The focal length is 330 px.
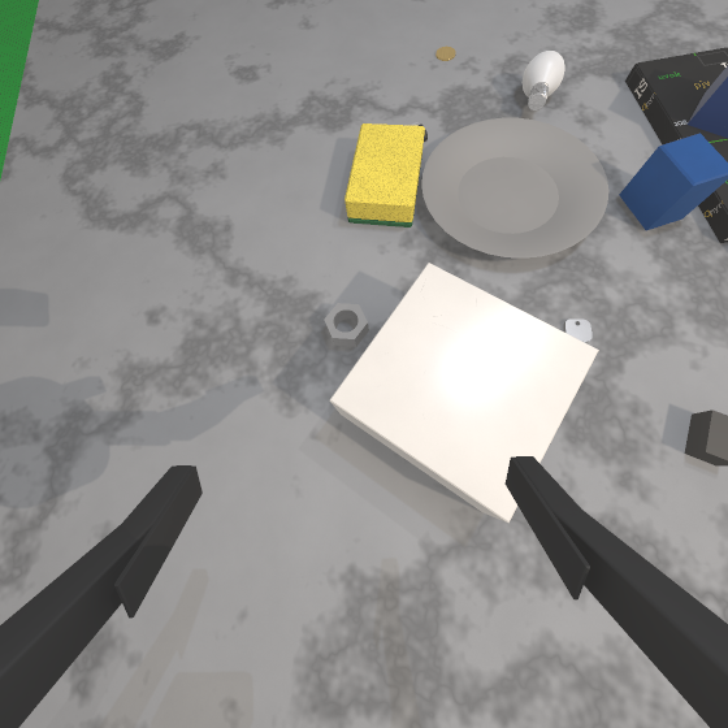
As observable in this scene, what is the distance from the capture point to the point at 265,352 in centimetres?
29.0

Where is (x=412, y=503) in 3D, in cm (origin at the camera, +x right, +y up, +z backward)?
(3.6, -10.3, -24.3)

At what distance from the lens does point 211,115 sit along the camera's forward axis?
1.288ft

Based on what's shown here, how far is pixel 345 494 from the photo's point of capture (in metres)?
0.25

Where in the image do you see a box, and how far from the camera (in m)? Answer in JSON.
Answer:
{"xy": [464, 386], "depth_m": 0.211}

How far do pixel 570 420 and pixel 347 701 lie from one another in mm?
243

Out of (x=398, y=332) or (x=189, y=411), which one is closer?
(x=398, y=332)

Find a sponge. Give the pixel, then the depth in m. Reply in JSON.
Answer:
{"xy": [385, 174], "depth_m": 0.305}

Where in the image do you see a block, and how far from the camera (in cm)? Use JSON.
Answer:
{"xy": [709, 437], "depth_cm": 22.7}

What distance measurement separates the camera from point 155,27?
457 millimetres

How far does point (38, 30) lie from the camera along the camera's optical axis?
47.7 centimetres

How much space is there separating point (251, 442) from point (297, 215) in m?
0.23

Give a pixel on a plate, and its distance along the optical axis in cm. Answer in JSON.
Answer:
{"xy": [515, 187], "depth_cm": 32.1}

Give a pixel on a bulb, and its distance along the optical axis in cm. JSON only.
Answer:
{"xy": [542, 78], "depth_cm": 33.0}

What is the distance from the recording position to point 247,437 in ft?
0.88

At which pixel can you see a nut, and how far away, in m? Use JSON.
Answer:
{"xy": [343, 315], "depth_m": 0.287}

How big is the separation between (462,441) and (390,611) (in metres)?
0.13

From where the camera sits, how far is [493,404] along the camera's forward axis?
0.675 feet

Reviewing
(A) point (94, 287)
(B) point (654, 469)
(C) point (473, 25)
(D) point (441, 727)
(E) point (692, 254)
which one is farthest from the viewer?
(C) point (473, 25)

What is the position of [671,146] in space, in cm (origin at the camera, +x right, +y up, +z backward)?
(24.5, 17.4, -26.4)

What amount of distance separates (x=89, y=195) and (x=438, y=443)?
1.483 feet

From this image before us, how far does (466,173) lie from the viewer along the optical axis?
13.04 inches

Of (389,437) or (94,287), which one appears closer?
(389,437)
